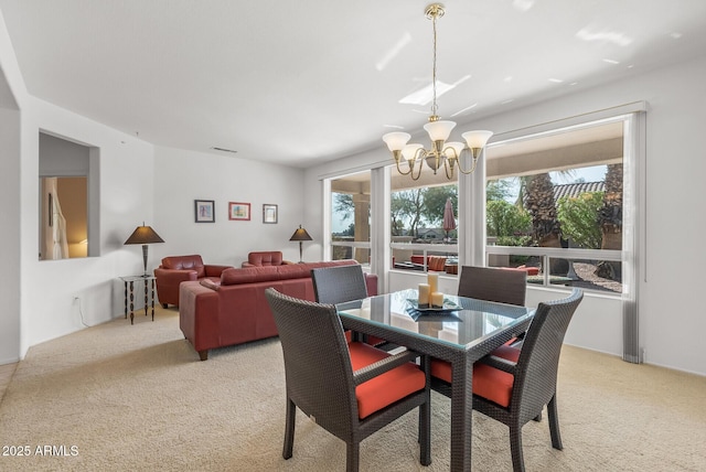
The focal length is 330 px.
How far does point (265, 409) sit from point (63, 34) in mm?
3040

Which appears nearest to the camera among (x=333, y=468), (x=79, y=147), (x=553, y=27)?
(x=333, y=468)

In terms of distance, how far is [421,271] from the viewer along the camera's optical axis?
507 cm

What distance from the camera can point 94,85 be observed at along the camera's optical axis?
10.4ft

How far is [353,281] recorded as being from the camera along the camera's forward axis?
279 centimetres

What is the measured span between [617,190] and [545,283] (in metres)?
1.18

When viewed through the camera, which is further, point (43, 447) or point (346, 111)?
point (346, 111)

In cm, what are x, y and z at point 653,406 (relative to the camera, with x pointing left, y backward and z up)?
(-206, -225, -117)

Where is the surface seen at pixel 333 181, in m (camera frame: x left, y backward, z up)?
(0.40, -6.82, 1.14)

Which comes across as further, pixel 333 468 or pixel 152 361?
pixel 152 361

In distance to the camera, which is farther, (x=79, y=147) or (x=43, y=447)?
(x=79, y=147)

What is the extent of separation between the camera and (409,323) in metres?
1.85

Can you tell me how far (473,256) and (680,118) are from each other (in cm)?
223

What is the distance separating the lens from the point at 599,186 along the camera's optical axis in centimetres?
338

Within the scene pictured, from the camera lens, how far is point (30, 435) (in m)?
1.97

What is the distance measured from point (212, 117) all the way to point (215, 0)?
2.24 m

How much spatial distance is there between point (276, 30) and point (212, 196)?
434 cm

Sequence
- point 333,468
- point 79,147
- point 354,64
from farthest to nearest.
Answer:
point 79,147 → point 354,64 → point 333,468

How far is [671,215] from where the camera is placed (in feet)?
9.34

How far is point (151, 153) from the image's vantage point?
532cm

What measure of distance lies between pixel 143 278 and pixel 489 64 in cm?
492

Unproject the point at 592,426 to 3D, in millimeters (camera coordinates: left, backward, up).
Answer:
(-1489, -2035, -1181)

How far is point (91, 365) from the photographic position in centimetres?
298
